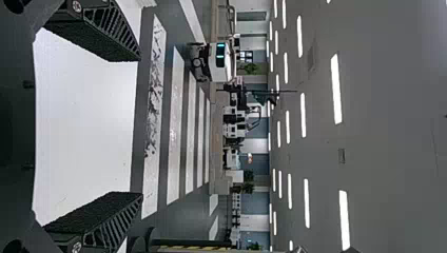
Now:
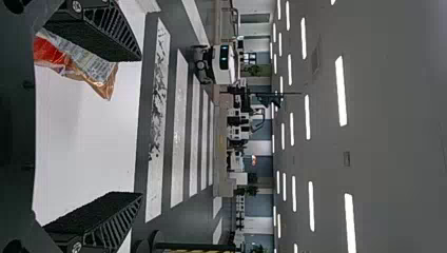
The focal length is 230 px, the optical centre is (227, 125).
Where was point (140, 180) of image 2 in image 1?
[136, 177]
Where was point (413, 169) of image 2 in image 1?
[406, 165]
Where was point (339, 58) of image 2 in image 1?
[335, 57]
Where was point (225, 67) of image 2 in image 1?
[221, 65]
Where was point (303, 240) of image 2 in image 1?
[298, 237]
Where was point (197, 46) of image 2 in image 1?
[193, 44]
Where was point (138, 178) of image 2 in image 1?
[134, 174]
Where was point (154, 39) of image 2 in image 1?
[150, 36]
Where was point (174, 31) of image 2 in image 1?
[169, 28]
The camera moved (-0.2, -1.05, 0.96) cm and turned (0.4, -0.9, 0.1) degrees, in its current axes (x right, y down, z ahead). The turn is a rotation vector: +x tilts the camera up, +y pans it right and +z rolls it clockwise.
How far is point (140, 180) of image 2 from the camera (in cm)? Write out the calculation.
Match in image 1: (136, 177)
Lens distortion: small
With the camera's turn undone = (136, 177) rotated by (-0.4, 0.9, -0.1) degrees = (140, 179)
Disparity in y = 179 - 180 = -1 px, too small to triangulate
Estimated depth ≈ 217.8 cm
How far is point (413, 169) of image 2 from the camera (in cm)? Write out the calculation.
Match in image 1: (406, 165)
Lens distortion: small
With the camera's turn undone = (406, 165) rotated by (-0.4, 0.9, -0.1) degrees = (412, 167)
Disparity in y = 167 - 169 = -2 px, too small to triangulate
Estimated depth ≈ 229.8 cm
